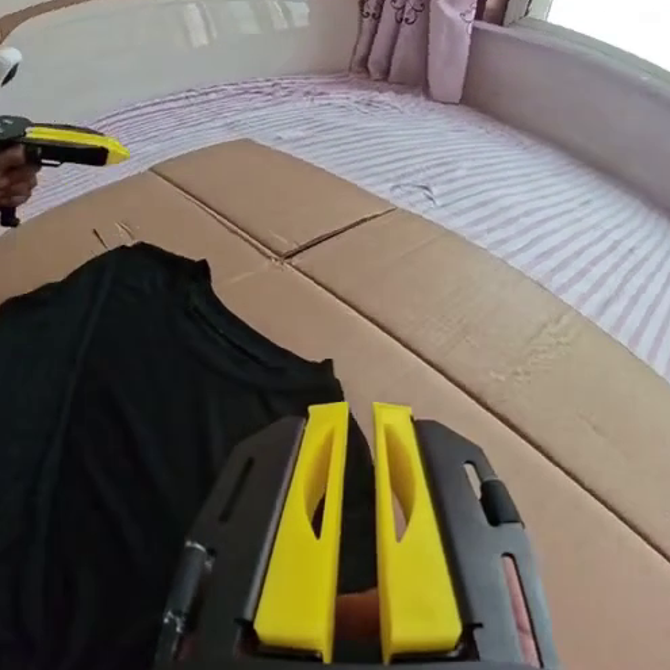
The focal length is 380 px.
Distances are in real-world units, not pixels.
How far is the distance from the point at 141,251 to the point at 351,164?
712mm

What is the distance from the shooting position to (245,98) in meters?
1.684

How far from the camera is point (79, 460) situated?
1.365 feet

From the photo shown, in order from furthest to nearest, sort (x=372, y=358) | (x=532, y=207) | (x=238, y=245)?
(x=532, y=207)
(x=238, y=245)
(x=372, y=358)

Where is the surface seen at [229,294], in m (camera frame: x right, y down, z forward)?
(-0.188, -0.076, 0.677)

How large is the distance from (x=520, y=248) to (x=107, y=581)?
1.066m

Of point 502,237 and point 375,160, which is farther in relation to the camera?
point 375,160

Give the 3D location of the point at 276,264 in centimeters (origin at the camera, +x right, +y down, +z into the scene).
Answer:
(-11.4, -14.1, 75.4)

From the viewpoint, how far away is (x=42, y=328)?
1.888ft

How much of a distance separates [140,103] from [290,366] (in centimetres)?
173.5

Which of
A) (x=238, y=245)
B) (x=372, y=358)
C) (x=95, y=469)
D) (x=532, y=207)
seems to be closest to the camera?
(x=95, y=469)

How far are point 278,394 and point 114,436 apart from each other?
0.232 metres

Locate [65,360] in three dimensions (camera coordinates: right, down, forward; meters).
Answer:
(-0.438, 0.022, 0.536)

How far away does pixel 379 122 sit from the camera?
153.9 centimetres

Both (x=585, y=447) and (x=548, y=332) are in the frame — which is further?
(x=548, y=332)

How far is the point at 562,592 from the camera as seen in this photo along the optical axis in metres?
0.347

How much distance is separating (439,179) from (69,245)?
1.062 m

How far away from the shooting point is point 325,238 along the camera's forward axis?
832mm

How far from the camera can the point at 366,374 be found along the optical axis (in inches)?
22.39

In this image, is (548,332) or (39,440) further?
(548,332)

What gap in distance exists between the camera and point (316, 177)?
1050 mm

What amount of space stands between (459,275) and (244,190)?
59.8 centimetres

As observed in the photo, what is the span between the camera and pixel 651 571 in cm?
35.6
